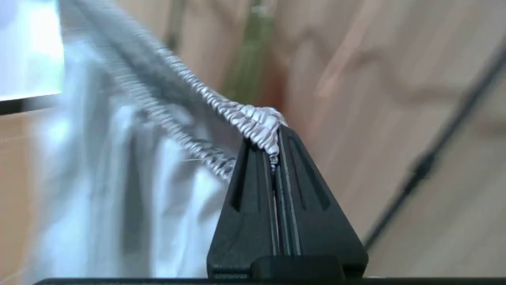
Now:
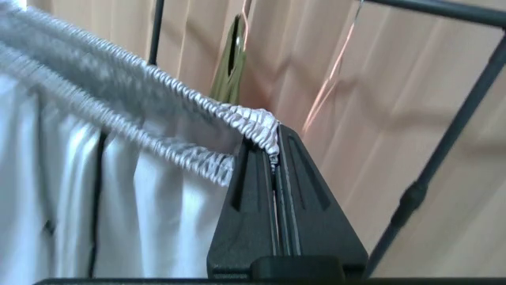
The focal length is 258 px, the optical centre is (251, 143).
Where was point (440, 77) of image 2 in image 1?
[460, 51]
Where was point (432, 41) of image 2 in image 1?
[456, 12]
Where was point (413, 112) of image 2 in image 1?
[429, 86]
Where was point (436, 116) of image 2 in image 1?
[450, 90]
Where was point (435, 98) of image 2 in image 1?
[453, 72]
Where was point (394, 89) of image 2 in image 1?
[412, 62]
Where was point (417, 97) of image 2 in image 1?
[435, 71]
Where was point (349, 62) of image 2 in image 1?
[368, 34]
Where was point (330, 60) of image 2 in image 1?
[349, 32]
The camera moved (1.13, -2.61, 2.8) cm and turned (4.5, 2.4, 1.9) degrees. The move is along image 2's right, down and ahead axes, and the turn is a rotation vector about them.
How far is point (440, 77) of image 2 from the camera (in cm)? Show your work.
Match in image 1: (460, 51)
Lens distortion: small
Corrected for the turn = (460, 51) rotated by (-4.5, -2.4, -1.9) degrees = (435, 69)
Shift in y = 69 - 77 = -8 px, too small to triangulate
Estimated depth ~ 51.3 cm
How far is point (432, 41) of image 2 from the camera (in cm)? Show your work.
Match in image 1: (456, 12)
Lens distortion: small
Corrected for the turn = (456, 12) rotated by (-4.5, -2.4, -1.9) degrees = (428, 34)
Shift in y = 34 - 41 = -7 px, too small to triangulate
Estimated depth ~ 49.4 cm
